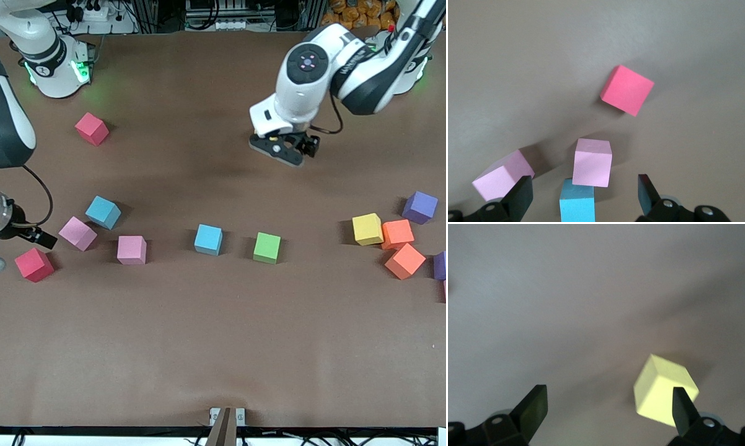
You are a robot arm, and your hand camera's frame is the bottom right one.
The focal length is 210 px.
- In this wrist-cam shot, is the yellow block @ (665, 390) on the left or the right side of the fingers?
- Right.
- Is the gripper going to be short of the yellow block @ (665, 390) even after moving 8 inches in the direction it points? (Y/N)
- N.
